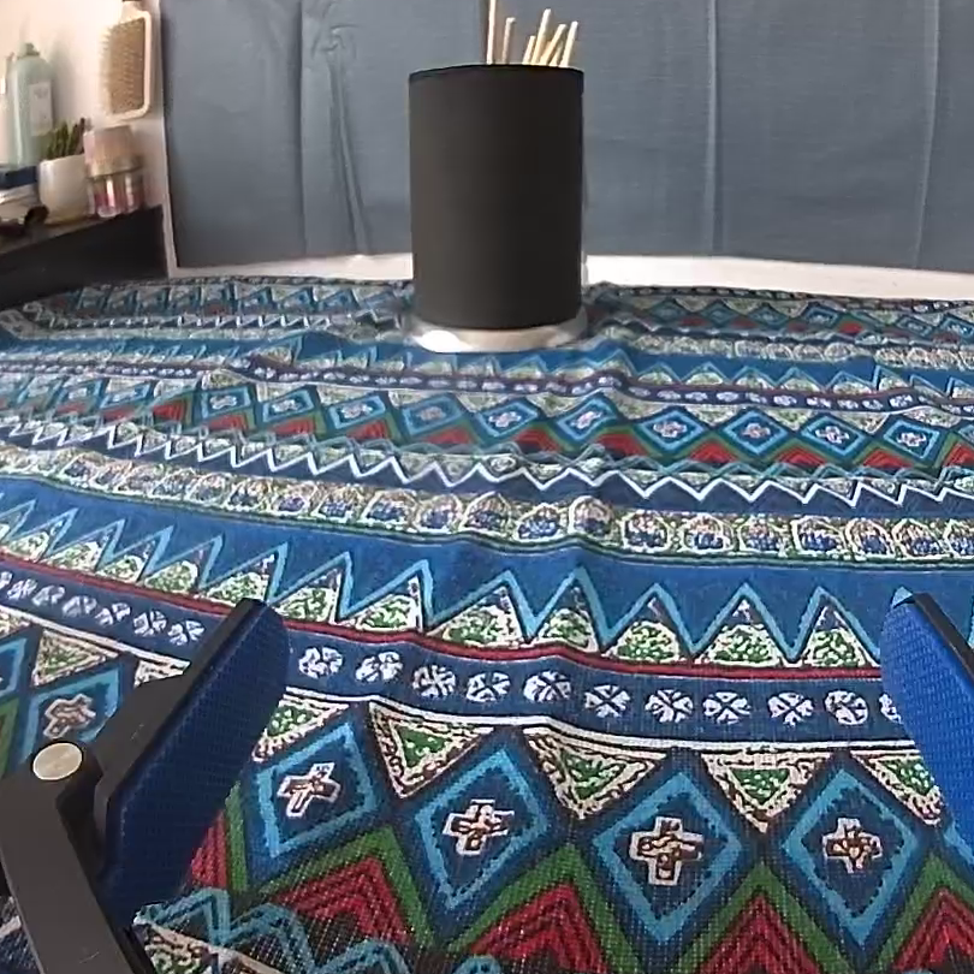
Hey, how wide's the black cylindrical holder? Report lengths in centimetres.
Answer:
10.3 cm
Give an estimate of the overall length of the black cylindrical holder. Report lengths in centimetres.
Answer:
15.3 cm
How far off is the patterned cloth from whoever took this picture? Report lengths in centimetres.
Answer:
12.7 cm
